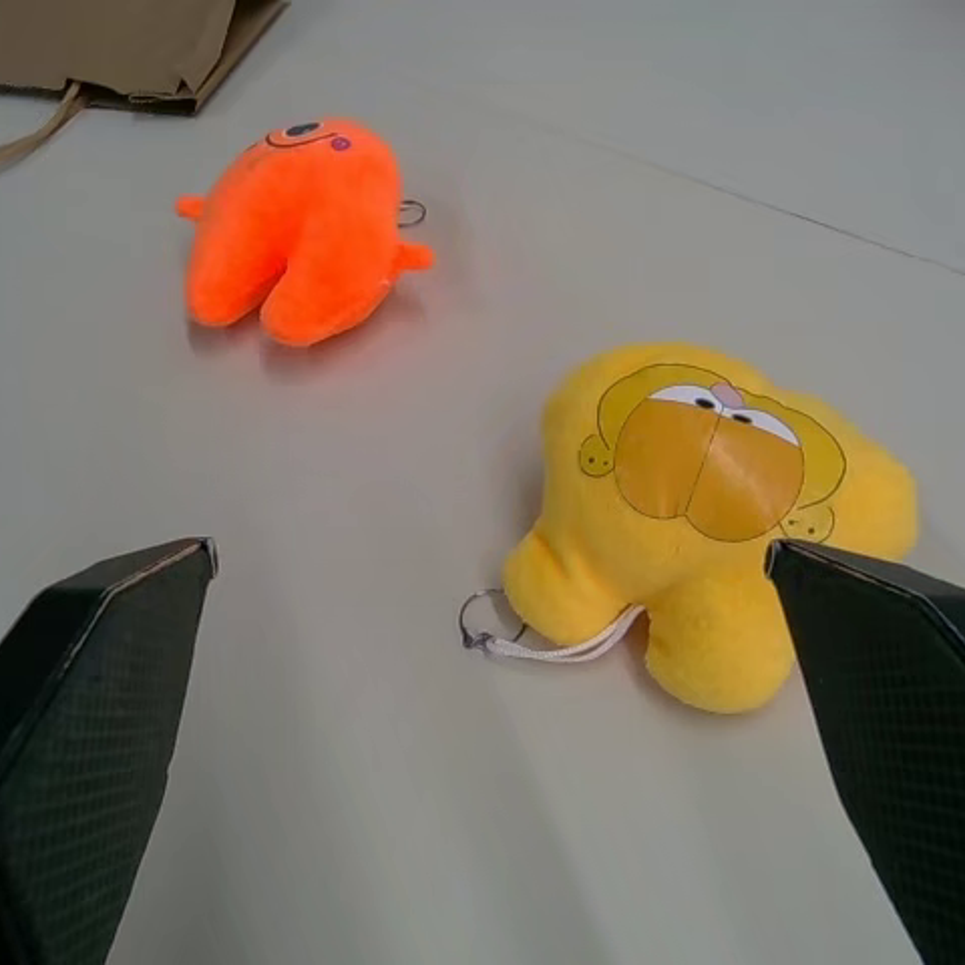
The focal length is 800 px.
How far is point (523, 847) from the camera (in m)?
0.199
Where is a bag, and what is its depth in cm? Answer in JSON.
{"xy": [137, 55], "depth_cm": 41.5}
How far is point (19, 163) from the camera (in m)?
0.384
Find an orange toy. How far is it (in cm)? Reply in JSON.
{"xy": [298, 226], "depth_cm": 28.3}
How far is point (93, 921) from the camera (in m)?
0.068
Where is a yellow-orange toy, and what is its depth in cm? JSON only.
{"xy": [686, 463], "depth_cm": 19.4}
